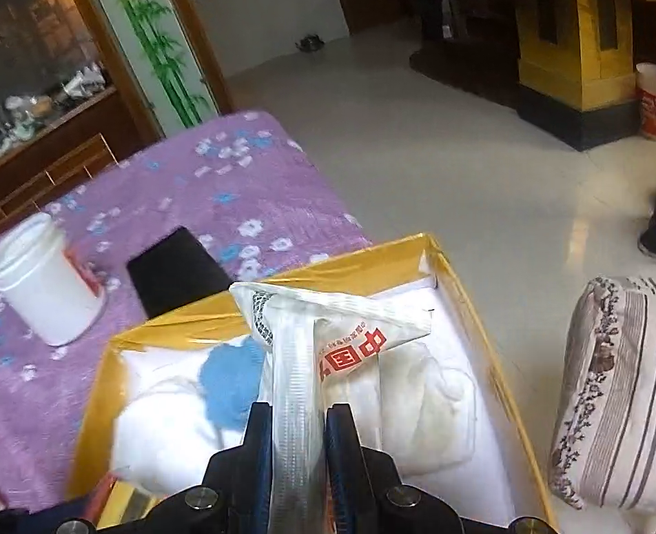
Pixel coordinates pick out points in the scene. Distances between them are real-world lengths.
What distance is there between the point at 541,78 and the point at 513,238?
954 mm

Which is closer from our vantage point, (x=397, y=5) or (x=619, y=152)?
(x=619, y=152)

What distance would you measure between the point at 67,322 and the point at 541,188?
170.2 cm

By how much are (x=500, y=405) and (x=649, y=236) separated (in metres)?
1.483

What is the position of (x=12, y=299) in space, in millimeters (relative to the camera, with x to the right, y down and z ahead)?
(-287, 23, 309)

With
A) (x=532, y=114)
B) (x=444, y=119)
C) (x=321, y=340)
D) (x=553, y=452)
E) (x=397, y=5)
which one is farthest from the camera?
(x=397, y=5)

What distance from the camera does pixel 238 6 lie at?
3.726 meters

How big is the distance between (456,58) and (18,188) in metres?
2.775

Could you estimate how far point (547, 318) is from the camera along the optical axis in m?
1.117

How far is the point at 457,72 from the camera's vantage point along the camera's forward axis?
2601 mm

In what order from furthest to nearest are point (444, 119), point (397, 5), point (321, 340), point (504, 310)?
point (397, 5)
point (444, 119)
point (504, 310)
point (321, 340)

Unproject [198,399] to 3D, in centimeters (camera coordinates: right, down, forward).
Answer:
(-7.8, 7.9, 23.9)

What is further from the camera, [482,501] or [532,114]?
[532,114]

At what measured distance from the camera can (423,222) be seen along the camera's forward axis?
5.180 feet

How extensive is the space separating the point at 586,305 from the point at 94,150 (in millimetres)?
1279

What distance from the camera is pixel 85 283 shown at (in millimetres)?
357

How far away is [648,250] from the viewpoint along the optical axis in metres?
1.178

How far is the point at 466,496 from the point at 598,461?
0.910ft

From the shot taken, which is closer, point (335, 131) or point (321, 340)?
point (321, 340)

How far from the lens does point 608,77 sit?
1.521 metres

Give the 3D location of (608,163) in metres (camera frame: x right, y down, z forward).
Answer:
(1.274, -0.497, 1.587)

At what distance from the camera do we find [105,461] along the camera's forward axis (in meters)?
0.218

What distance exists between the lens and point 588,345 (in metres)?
0.423
